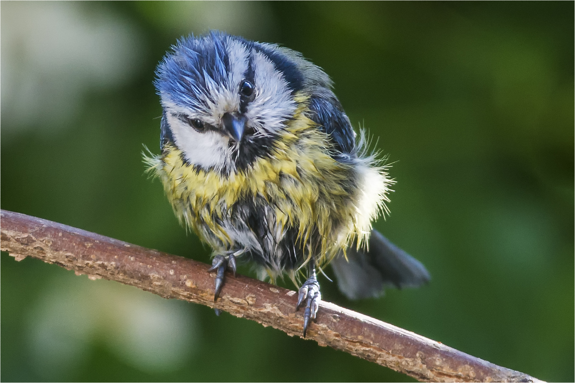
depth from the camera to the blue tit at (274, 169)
Depth: 14.9 cm.
